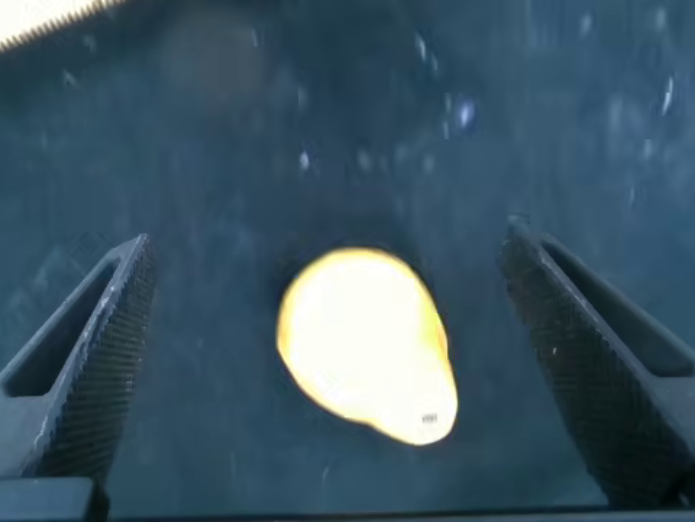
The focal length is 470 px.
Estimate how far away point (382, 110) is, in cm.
21.5
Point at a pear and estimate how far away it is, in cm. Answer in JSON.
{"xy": [369, 345], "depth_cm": 16.4}
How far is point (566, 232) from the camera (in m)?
0.230
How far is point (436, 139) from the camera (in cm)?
21.8
